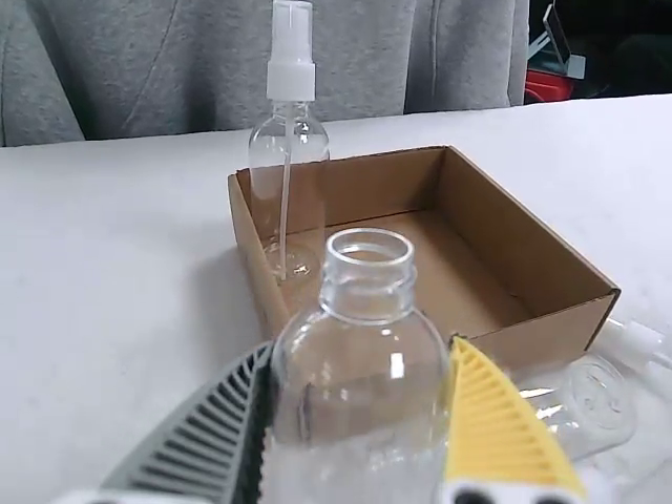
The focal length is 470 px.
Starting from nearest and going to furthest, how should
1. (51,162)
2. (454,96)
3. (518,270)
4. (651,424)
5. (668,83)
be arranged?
(651,424) < (518,270) < (51,162) < (454,96) < (668,83)

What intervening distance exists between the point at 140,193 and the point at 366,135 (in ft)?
0.752

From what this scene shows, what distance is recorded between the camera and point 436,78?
541mm

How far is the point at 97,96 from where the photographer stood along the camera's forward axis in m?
0.457

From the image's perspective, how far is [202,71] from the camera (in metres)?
0.460

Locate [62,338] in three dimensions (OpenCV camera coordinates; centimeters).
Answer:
(-15.2, 4.7, 26.2)

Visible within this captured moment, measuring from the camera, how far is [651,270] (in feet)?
1.070

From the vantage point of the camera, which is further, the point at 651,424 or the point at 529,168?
the point at 529,168

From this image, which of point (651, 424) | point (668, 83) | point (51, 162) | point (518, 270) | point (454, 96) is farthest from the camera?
point (668, 83)

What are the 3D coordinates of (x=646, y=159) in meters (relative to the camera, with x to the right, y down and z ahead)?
(0.292, -0.089, 0.450)

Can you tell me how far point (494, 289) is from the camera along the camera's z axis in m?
0.303

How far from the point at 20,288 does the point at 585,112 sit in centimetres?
55.6

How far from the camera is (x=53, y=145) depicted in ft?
1.424

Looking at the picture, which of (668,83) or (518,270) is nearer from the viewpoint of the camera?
(518,270)

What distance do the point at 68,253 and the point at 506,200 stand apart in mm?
286

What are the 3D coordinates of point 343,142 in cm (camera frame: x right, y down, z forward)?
(0.6, -11.1, 47.5)

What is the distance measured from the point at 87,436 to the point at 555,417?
0.217 metres

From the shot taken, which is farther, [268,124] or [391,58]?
[391,58]

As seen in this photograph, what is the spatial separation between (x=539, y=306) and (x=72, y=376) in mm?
258

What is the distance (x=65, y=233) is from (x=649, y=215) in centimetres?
44.2

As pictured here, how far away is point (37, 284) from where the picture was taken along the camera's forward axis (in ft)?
0.970

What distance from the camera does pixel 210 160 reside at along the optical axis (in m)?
0.414

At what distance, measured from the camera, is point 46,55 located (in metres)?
0.417
